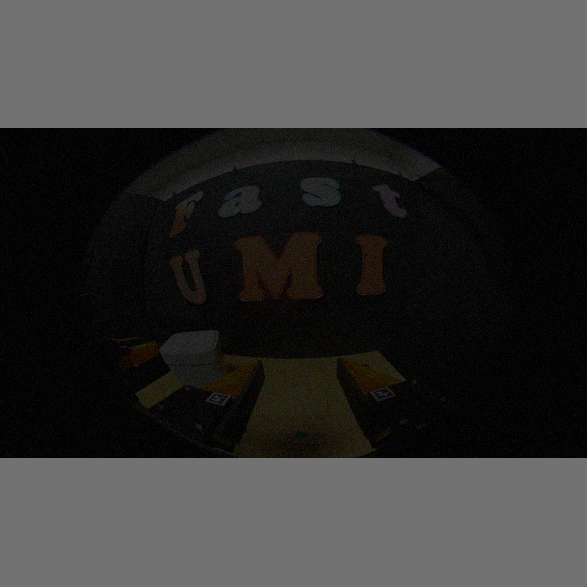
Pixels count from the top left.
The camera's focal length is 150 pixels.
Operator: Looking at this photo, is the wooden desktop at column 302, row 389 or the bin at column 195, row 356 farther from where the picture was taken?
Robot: The wooden desktop
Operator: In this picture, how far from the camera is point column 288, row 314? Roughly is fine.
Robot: Approximately 67 centimeters
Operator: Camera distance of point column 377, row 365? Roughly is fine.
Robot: Approximately 55 centimeters
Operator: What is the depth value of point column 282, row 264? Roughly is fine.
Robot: Approximately 62 centimeters
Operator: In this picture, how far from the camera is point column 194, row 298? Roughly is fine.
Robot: Approximately 64 centimeters
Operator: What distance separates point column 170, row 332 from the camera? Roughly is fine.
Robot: Approximately 60 centimeters
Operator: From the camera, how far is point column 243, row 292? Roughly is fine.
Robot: Approximately 66 centimeters
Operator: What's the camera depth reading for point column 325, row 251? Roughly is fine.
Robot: Approximately 60 centimeters
